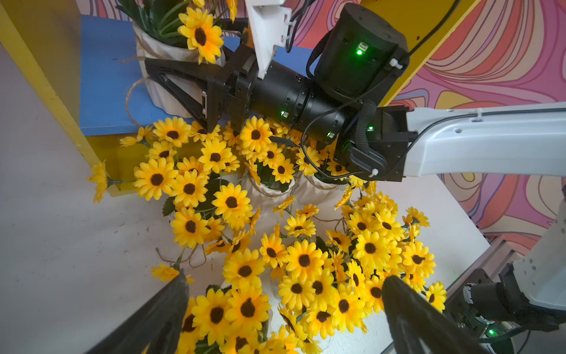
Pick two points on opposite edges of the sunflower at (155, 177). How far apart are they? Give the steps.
Real span ≈ 2.9 cm
Opposite edges: (148, 162), (162, 191)
Span in pixels = √((162 − 148)² + (191 − 162)²) = 32 px
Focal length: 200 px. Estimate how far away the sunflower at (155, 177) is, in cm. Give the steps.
Distance = focal length × real span / span in pixels = 200 × 2.9 / 32 = 18.1 cm
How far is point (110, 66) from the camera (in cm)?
24.5
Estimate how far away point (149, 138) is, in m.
0.231
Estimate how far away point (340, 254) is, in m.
0.245
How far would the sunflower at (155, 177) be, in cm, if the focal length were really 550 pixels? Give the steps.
Distance = focal length × real span / span in pixels = 550 × 2.9 / 32 = 49.8 cm
